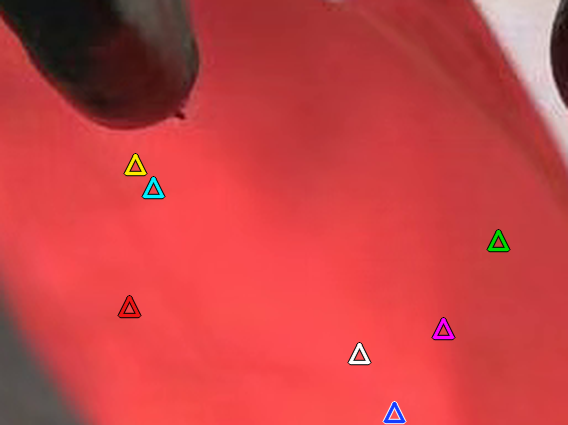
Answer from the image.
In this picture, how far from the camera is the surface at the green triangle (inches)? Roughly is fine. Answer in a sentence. The surface at the green triangle lies at roughly 7 inches from the camera.
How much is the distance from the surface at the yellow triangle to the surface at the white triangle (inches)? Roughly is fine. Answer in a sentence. Between the surface at the yellow triangle and the surface at the white triangle, the distance is 2 inches.
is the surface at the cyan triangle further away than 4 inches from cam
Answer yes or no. Yes.
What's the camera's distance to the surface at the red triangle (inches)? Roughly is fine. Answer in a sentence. From the lens, the surface at the red triangle is about 6 inches away.
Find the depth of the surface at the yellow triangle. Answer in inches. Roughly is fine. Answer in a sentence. The estimated depth of the surface at the yellow triangle from the camera is 6 inches.
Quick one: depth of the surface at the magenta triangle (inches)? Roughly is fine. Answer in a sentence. The range from the camera to the surface at the magenta triangle is 6 inches.
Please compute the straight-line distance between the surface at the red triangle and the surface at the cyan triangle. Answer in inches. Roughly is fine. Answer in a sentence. The surface at the red triangle and the surface at the cyan triangle are 1 inch apart.
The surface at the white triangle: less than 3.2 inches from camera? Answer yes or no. No.
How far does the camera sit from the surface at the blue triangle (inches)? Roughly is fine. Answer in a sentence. The camera depth at the surface at the blue triangle is 6 inches.
